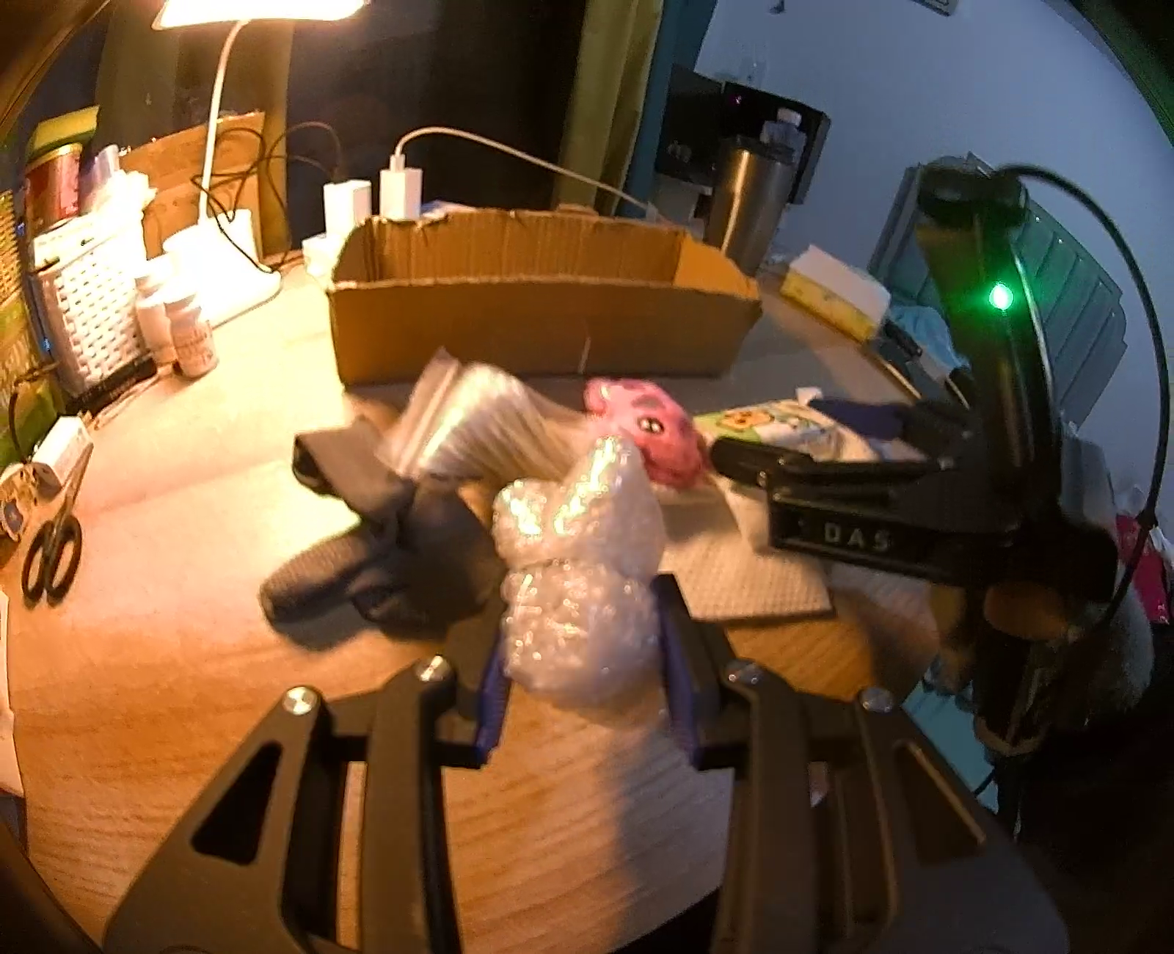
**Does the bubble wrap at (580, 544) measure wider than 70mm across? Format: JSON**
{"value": false}

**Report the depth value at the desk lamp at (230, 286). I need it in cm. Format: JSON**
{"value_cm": 27.0}

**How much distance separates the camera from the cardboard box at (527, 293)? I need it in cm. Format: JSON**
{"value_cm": 21.2}

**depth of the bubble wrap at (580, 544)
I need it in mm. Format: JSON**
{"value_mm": 104}

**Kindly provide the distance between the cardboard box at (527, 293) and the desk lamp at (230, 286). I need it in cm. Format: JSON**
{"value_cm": 29.0}

